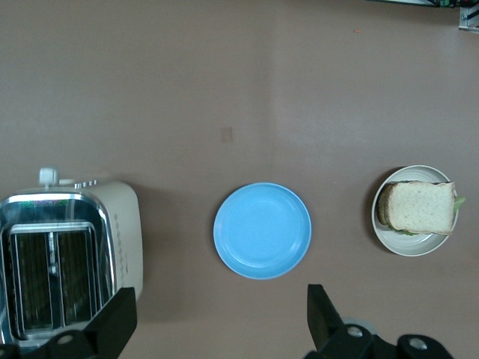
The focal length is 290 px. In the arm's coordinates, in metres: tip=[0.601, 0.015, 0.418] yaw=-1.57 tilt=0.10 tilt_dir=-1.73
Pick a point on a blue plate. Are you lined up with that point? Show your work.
Blue plate: at (262, 229)
Spot straight below the gripper: (216, 192)
Offset right in the image ≈ 0.092 m
Offset up in the image ≈ -0.082 m
Image right, in the arm's axes = (cos(yaw), sin(yaw)) = (cos(-1.57), sin(-1.57)) = (0.001, -1.000)
Image up, in the arm's axes = (-sin(yaw), cos(yaw)) = (1.000, 0.001)
Move = offset right * image right + offset up * image up = 0.092 * (0.001, -1.000) + (-0.082) * (1.000, 0.001) = (-0.082, -0.092) m
New position = tip + move = (0.601, 0.015) + (-0.082, -0.092) = (0.519, -0.077) m
Distance to move = sqrt((-0.082)^2 + (-0.092)^2) = 0.123 m
Lined up (within 0.02 m)? 0.123 >= 0.02, so no
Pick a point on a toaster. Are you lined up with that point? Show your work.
Toaster: at (70, 237)
Spot straight below the gripper: (216, 192)
Offset right in the image ≈ -0.205 m
Offset up in the image ≈ -0.034 m
Image right, in the arm's axes = (cos(yaw), sin(yaw)) = (cos(-1.57), sin(-1.57)) = (0.001, -1.000)
Image up, in the arm's axes = (-sin(yaw), cos(yaw)) = (1.000, 0.001)
Move = offset right * image right + offset up * image up = -0.205 * (0.001, -1.000) + (-0.034) * (1.000, 0.001) = (-0.034, 0.205) m
New position = tip + move = (0.601, 0.015) + (-0.034, 0.205) = (0.567, 0.220) m
Distance to move = sqrt((-0.034)^2 + 0.205^2) = 0.208 m
Lined up (within 0.02 m)? 0.208 >= 0.02, so no
